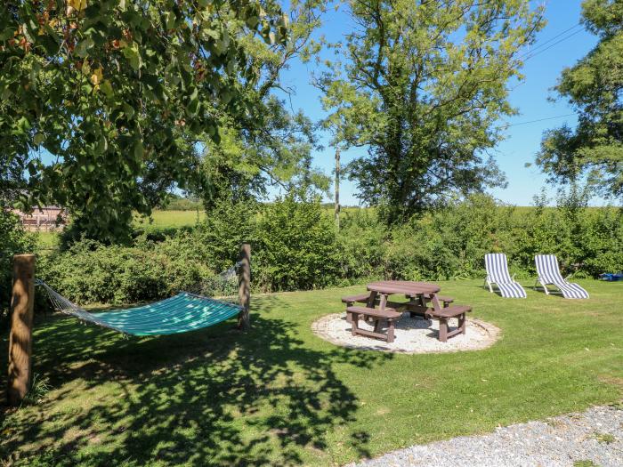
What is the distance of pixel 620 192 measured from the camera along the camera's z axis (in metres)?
17.8

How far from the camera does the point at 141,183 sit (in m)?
15.2

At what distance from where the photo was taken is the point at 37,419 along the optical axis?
383 cm

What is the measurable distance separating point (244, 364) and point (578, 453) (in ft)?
11.6

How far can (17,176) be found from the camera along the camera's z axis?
6480mm

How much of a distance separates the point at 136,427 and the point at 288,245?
7.79 metres

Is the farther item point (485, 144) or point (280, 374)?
point (485, 144)

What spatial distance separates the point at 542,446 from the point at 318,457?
182 centimetres

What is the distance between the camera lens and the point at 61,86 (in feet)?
9.12

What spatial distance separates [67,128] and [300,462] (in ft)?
10.3

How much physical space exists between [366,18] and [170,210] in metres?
13.6

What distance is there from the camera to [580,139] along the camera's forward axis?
2053 centimetres

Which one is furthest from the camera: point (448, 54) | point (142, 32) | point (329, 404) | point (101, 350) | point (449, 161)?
point (449, 161)

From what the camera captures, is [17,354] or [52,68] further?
[17,354]

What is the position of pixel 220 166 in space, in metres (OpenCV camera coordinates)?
(-3.75, -2.74, 17.12)

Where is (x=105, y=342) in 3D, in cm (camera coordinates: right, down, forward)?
(-311, 164, 629)

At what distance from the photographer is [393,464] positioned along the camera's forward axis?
3.10 m

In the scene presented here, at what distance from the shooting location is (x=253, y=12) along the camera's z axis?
86.7 inches

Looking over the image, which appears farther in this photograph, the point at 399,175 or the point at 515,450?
the point at 399,175

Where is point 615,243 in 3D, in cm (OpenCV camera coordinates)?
(917, 30, 1257)

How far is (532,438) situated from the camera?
3.48 metres

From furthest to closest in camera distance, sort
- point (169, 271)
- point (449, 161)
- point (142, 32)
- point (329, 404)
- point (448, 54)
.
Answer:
point (449, 161) > point (448, 54) > point (169, 271) > point (329, 404) > point (142, 32)

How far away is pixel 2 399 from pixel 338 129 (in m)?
17.2
